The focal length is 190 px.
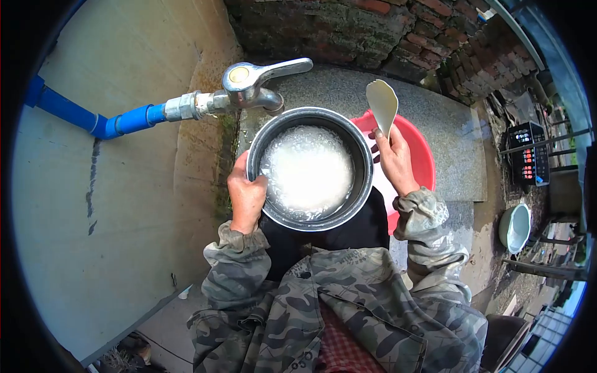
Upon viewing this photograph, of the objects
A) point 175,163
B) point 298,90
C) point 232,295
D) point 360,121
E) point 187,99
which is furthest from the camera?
point 298,90

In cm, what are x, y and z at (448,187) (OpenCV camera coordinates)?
(71.7, -1.3, 77.9)

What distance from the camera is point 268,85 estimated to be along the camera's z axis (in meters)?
0.71

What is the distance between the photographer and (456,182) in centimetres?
78.8

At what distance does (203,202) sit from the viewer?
0.45 metres

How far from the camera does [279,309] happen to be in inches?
9.67

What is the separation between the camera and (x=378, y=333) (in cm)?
17.4

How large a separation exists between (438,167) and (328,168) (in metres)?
0.71

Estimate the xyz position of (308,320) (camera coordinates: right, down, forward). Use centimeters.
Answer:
(0.2, 18.5, 22.9)

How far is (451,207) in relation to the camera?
775 mm

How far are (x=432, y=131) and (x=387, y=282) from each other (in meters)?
0.84

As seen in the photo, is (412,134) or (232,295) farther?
(412,134)

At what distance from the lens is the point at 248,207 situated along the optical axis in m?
0.29

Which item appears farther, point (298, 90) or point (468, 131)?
point (468, 131)

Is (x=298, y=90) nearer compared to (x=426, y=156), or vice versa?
(x=426, y=156)

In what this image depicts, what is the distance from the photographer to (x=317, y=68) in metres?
0.74

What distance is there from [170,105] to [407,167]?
33.5 cm

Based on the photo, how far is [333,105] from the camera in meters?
0.74

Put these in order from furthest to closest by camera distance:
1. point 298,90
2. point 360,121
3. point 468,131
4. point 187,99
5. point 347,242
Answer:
point 468,131
point 298,90
point 360,121
point 347,242
point 187,99

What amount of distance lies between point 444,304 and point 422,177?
0.52 meters

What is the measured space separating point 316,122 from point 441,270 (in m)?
0.39

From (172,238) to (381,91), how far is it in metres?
0.47

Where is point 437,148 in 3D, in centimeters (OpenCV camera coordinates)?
(65.2, -20.8, 78.1)
